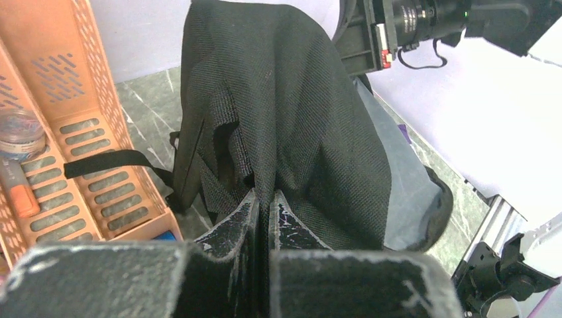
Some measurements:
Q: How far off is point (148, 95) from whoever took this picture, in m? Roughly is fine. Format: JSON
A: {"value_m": 0.56}
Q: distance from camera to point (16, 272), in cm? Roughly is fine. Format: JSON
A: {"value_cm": 3}
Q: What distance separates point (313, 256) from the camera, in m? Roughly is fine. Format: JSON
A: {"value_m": 0.03}
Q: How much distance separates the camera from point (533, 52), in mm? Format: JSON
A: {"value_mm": 306}
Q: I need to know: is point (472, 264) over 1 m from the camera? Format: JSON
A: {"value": false}
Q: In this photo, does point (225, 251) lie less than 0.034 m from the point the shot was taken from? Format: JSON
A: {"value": false}
